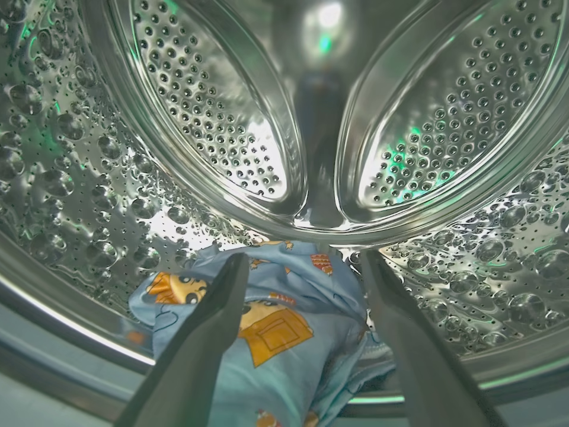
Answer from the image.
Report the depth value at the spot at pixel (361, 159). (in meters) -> roughly 0.319m
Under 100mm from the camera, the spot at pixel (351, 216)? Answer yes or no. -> no
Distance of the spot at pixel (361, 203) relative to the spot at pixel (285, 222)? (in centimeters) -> roughly 10.5cm
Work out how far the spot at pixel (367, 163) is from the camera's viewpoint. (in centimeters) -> roughly 32.1cm
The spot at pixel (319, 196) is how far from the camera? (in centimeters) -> roughly 36.2cm
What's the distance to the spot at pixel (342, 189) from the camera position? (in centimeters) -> roughly 34.7cm
